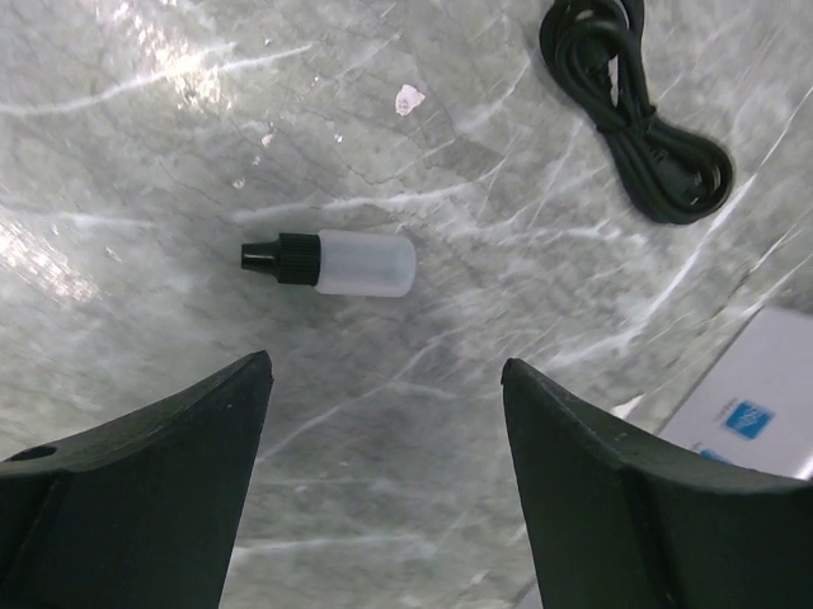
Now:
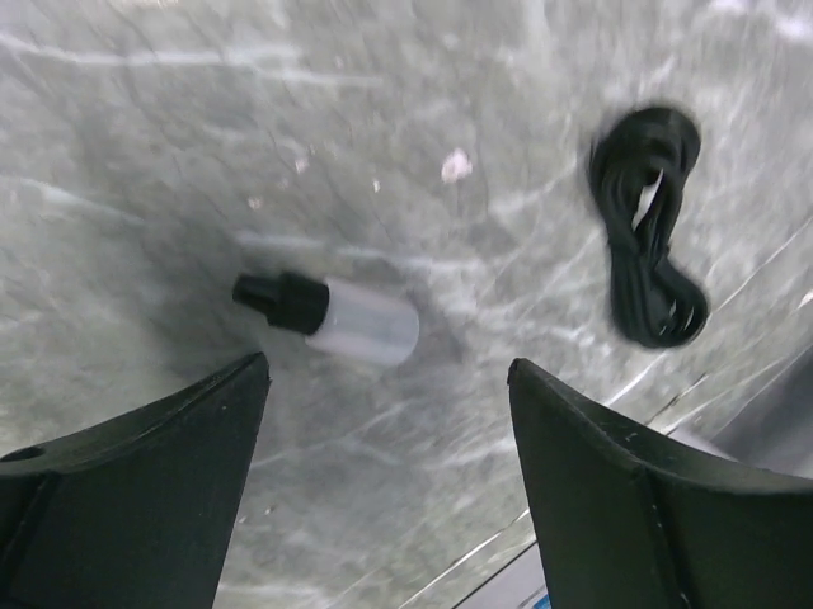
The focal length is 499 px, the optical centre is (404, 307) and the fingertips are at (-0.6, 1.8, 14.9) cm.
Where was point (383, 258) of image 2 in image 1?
[369, 203]
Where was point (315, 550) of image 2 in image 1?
[402, 495]
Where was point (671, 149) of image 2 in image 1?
[615, 9]
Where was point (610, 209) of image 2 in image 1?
[580, 94]
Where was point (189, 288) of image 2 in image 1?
[208, 271]
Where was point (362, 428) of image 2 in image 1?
[406, 368]
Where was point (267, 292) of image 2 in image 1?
[265, 253]
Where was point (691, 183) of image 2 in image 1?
[667, 40]
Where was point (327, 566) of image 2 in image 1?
[419, 510]
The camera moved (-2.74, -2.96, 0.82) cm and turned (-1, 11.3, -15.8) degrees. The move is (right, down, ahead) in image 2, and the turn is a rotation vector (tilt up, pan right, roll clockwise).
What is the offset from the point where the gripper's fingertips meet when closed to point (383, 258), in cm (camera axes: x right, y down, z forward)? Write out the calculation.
In image 1: (369, 203)
Lens distortion: small
With the camera's turn undone = (369, 203) rotated by (1, -11.3, 15.8) degrees = (301, 171)
Shift in y = 171 − 258 = -87 px
Pixels from centre = 171 − 307 = -136 px
Depth = (focal length × move down − pixels from centre × move ahead) ÷ shift = (499 × (-2.96) − (-136) × 0.82) ÷ (-87) = (-1477.04 − (-111.52)) ÷ (-87) = -1365.52 ÷ (-87) = 15.7 cm
Right of the camera = (x − centre x) × depth ÷ focal length = (383 − 404) × 15.7 ÷ 499 = -0.7 cm
Down from the camera = (y − centre y) × depth ÷ focal length = (258 − 307) × 15.7 ÷ 499 = -1.5 cm
From the fingertips = (right, down, depth) − fingertips = (-0.7, -1.5, 15.7) − (-0.6, 1.8, 14.9) = (-0.1, -3.3, 0.8) cm
Would closing now pinch that exact spot? no
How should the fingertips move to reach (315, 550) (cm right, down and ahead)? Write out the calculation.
In image 1: (402, 495)
Lens distortion: small
With the camera's turn undone = (402, 495) rotated by (1, -11.3, 15.8) degrees = (252, 469)
Shift in y = 469 − 550 = -81 px
Pixels from centre = 469 − 307 = 162 px
Depth = (focal length × move down − pixels from centre × move ahead) ÷ shift = (499 × (-2.96) − 162 × 0.82) ÷ (-81) = (-1477.04 − 132.84) ÷ (-81) = -1609.88 ÷ (-81) = 19.9 cm
Right of the camera = (x − centre x) × depth ÷ focal length = (315 − 404) × 19.9 ÷ 499 = -3.5 cm
Down from the camera = (y − centre y) × depth ÷ focal length = (550 − 307) × 19.9 ÷ 499 = 9.7 cm
From the fingertips = (right, down, depth) − fingertips = (-3.5, 9.7, 19.9) − (-0.6, 1.8, 14.9) = (-2.9, 7.9, 5.0) cm
Would closing now pinch that exact spot? no
